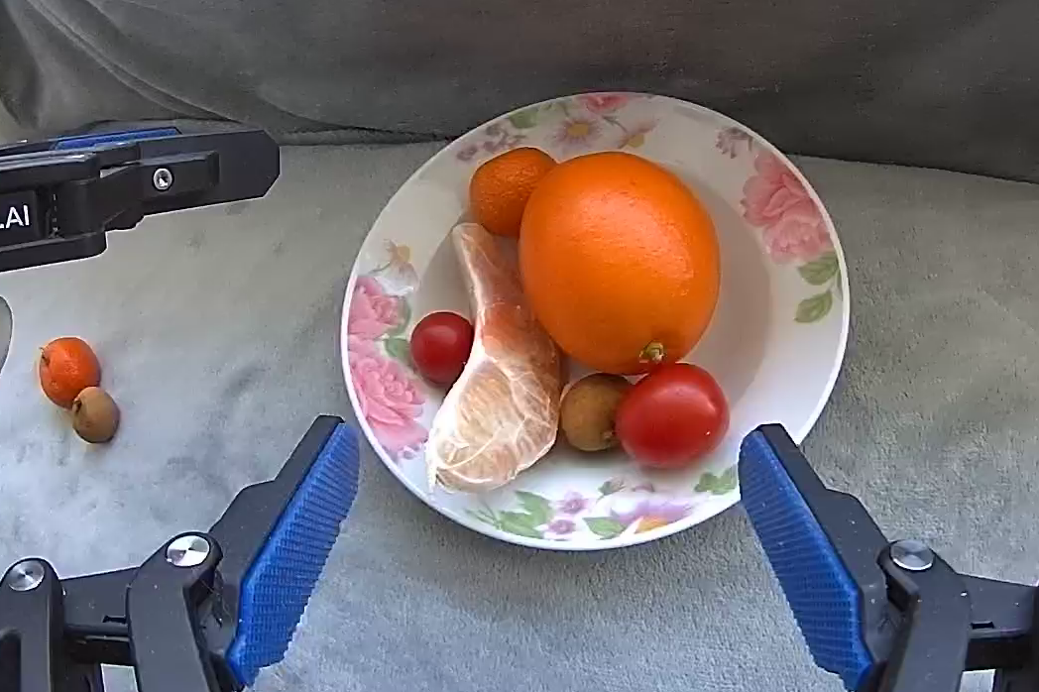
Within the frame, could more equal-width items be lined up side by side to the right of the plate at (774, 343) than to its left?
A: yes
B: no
B
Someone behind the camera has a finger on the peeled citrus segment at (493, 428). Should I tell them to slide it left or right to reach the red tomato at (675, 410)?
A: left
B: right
B
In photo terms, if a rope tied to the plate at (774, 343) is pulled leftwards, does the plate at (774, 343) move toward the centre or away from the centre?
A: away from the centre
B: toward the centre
B
